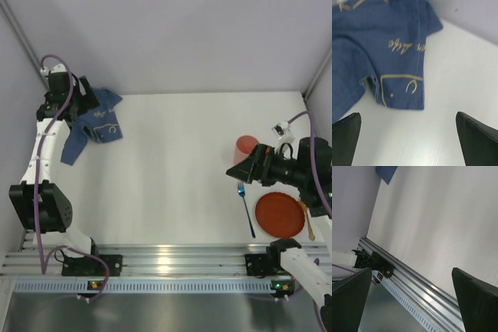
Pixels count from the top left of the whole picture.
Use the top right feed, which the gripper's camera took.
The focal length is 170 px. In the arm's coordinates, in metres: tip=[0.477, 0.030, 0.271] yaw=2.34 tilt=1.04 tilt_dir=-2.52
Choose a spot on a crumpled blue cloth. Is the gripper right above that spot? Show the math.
Crumpled blue cloth: pixel (349, 56)
Where the gripper would land: (383, 118)
Gap right in the picture: about -0.083 m
Gap up in the picture: about 0.140 m
Picture right, in the arm's axes = (cos(yaw), sin(yaw)) = (cos(2.34), sin(2.34)) = (-0.696, 0.718)
Picture up, in the arm's axes = (-sin(yaw), cos(yaw)) = (-0.718, -0.696)
Move = gap right * picture right + gap up * picture up = -0.083 * (-0.696, 0.718) + 0.140 * (-0.718, -0.696) = (-0.043, -0.157) m
Goal = tip + move = (0.477, 0.030) + (-0.043, -0.157) = (0.434, -0.127) m
Distance to move = sqrt((-0.043)^2 + (-0.157)^2) = 0.163 m
Lined up (within 0.02 m)? 0.163 >= 0.02, so no
